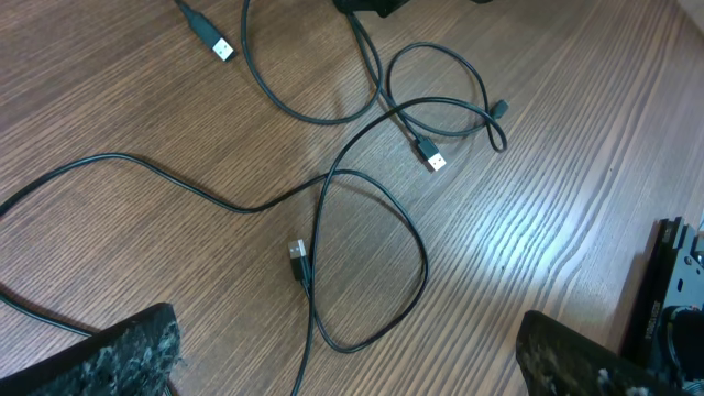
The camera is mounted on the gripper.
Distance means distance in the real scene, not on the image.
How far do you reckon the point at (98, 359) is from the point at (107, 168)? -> 8.2 inches.
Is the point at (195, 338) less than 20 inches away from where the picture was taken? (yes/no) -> Yes.
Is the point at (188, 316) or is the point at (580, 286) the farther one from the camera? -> The point at (580, 286).
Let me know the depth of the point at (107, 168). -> 9.2 inches.
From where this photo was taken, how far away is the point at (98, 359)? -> 2.6 inches.
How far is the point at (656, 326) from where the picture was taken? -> 13.8 inches.
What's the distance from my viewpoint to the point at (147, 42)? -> 10.3 inches.
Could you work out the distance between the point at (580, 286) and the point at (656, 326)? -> 3.2 inches.
